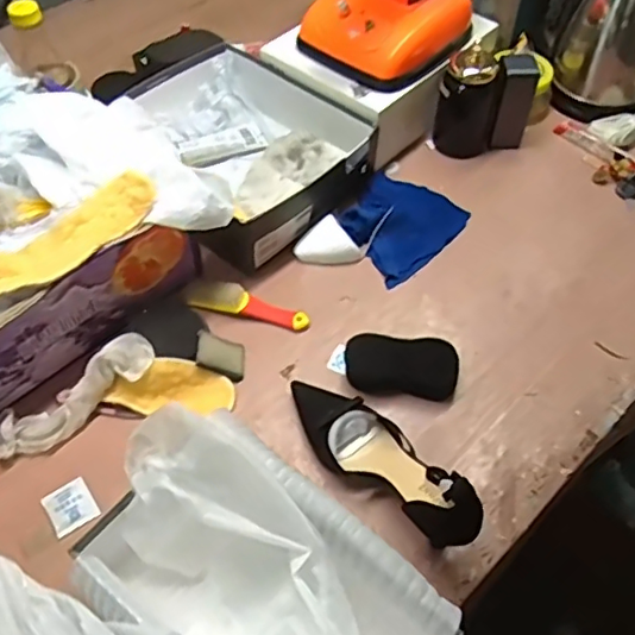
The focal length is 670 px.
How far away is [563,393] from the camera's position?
2.486 feet

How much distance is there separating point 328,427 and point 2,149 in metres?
0.474

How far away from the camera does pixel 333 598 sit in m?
0.573

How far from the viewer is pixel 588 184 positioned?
0.962 m

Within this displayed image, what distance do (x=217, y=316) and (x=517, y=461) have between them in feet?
1.249

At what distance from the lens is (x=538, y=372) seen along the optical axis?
0.772 metres

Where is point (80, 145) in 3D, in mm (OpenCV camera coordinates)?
(-261, -189, 735)

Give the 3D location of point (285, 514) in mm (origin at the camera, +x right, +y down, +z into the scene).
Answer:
(-27, 170, 575)

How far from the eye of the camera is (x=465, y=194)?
36.64 inches

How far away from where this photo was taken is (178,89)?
0.955m

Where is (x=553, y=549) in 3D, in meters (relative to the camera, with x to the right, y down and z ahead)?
(0.380, 0.374, 1.076)

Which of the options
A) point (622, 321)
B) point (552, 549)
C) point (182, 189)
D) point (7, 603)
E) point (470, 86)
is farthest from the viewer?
point (552, 549)

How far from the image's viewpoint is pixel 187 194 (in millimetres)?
713

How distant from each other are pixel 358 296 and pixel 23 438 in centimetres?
41.8

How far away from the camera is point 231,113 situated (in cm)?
102.3

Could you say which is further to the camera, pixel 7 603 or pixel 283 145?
pixel 283 145

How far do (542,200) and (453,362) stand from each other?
33.6cm

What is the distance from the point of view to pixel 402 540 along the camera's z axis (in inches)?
25.98

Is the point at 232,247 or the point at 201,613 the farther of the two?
the point at 232,247

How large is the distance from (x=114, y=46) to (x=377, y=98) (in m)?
0.663

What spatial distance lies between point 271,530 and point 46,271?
1.113 feet

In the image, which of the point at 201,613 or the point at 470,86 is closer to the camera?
the point at 201,613

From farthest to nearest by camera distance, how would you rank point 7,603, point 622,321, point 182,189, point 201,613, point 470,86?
point 470,86, point 622,321, point 182,189, point 201,613, point 7,603
